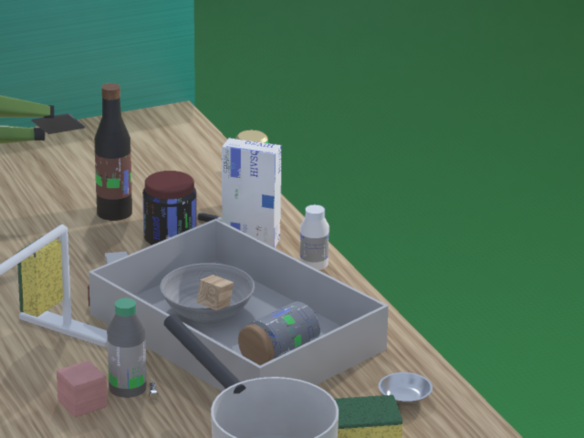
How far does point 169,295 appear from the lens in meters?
3.089

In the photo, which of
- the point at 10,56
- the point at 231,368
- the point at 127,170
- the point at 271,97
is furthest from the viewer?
the point at 271,97

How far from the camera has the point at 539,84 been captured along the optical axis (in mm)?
6172

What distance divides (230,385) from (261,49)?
3.727 metres

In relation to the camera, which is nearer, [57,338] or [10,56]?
[57,338]

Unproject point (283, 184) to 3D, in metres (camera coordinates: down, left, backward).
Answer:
(-0.094, 0.024, -5.532)

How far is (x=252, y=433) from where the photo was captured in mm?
2784

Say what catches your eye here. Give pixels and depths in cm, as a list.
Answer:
- bowl (405, 387): 290.7 cm
- jar (278, 333): 292.3 cm

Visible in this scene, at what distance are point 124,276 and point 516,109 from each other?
3.065 meters

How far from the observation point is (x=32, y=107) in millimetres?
3222

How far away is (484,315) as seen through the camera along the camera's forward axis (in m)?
4.909

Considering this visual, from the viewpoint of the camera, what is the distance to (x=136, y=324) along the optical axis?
2.844m

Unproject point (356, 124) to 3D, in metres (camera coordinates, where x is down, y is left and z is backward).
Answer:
(-0.276, -0.188, -5.892)

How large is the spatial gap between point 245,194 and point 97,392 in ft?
1.784

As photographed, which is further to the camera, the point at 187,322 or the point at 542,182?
the point at 542,182

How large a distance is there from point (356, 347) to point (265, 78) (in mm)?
3298

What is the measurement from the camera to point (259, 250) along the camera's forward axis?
124.12 inches

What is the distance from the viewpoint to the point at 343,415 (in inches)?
109.41
